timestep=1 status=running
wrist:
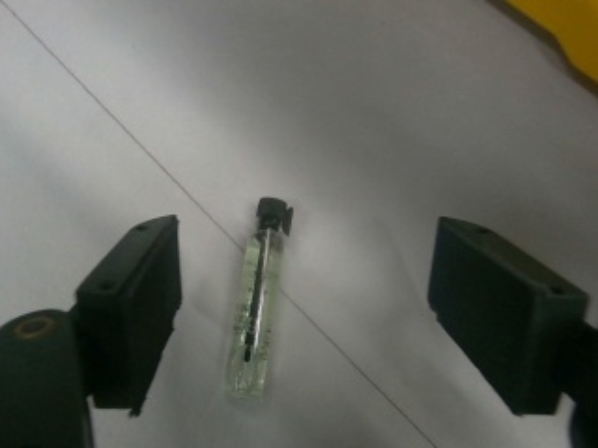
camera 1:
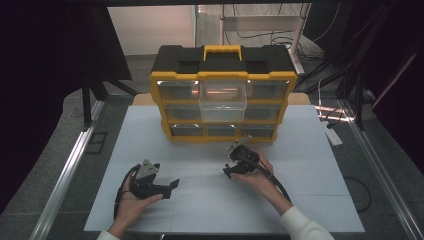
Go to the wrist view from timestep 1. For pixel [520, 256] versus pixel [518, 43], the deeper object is pixel [518, 43].
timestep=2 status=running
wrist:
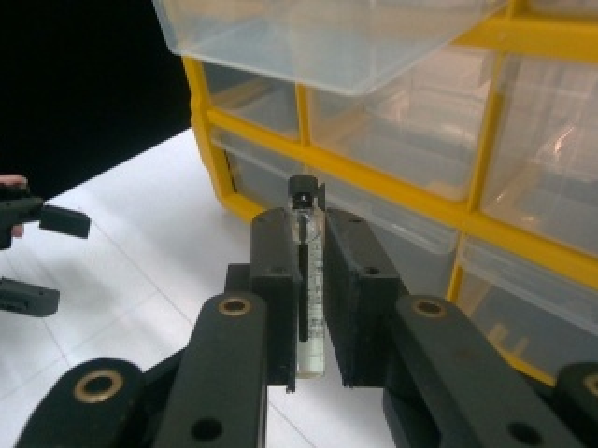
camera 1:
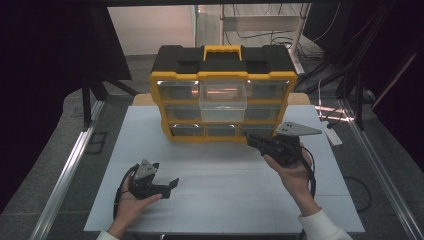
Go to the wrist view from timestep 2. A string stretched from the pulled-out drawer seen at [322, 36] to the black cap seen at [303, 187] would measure 61 mm.
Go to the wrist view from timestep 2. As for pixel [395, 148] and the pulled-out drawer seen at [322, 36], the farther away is pixel [395, 148].
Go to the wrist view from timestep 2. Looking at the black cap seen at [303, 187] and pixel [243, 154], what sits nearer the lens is the black cap seen at [303, 187].
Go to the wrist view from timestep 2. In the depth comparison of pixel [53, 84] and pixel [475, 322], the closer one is pixel [475, 322].
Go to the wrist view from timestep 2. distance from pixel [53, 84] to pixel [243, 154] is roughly 974 mm
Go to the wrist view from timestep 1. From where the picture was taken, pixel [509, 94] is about 132 mm away.
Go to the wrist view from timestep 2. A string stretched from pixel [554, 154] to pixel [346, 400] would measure 191 mm.
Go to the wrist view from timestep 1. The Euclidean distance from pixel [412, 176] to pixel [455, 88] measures 33 mm.
